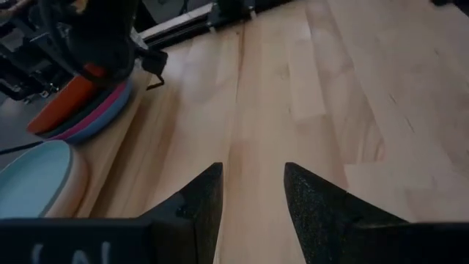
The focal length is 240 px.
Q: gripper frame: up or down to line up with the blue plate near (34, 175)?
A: down
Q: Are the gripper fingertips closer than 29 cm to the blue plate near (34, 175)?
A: no
